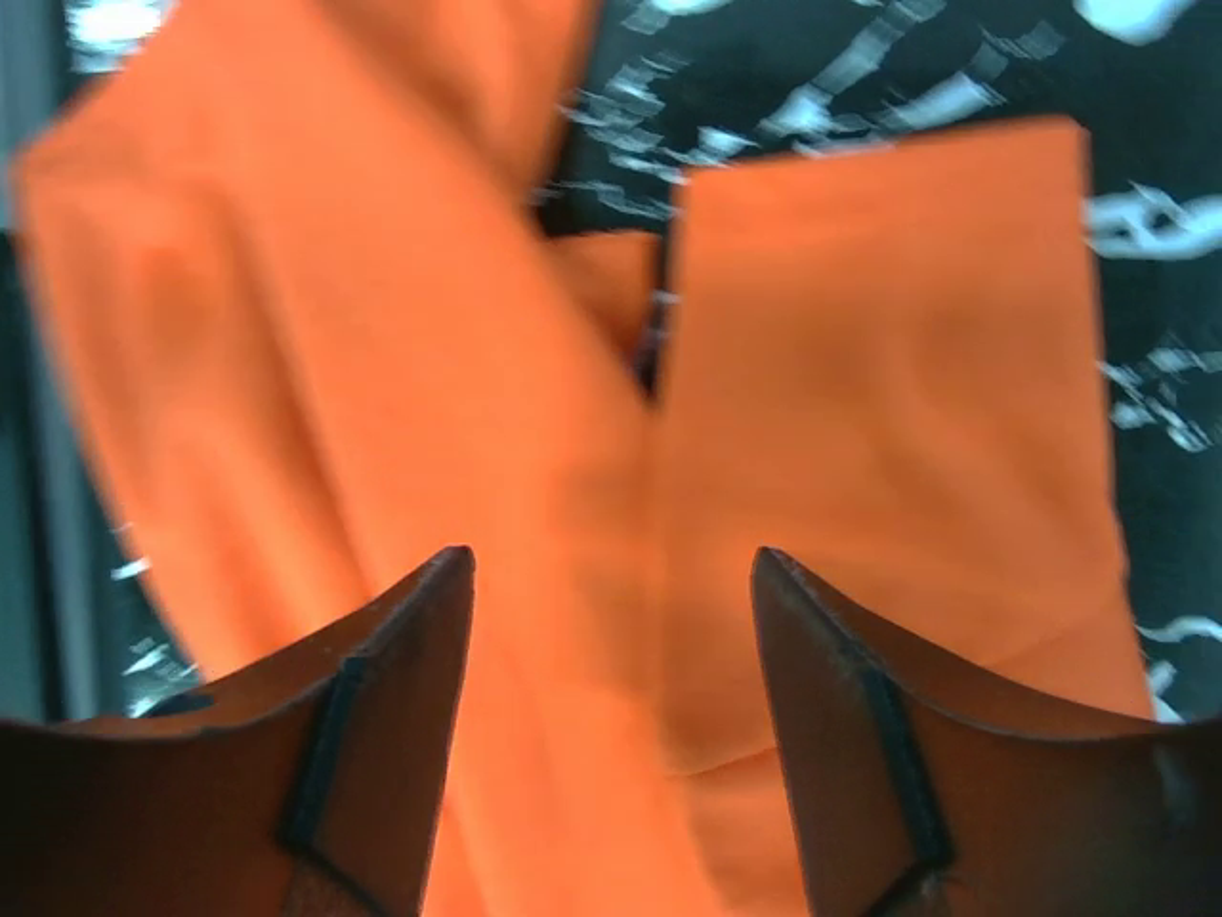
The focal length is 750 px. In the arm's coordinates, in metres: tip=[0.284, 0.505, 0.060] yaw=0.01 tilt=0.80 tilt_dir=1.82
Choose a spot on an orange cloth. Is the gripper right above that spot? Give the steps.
Orange cloth: at (337, 363)
Going straight down, the gripper lands at: (635, 540)
Error right in the picture ~ -0.073 m
Error up in the picture ~ 0.041 m
Picture right, in the arm's axes = (cos(yaw), sin(yaw)) = (cos(0.01), sin(0.01)) = (1.000, 0.010)
Picture up, in the arm's axes = (-sin(yaw), cos(yaw)) = (-0.010, 1.000)
Move = error right * picture right + error up * picture up = -0.073 * (1.000, 0.010) + 0.041 * (-0.010, 1.000) = (-0.073, 0.040) m
New position = tip + move = (0.284, 0.505) + (-0.073, 0.040) = (0.211, 0.545) m
Distance to move = sqrt((-0.073)**2 + 0.040**2) = 0.083 m
Lined up (within 0.02 m)? 0.083 >= 0.02, so no
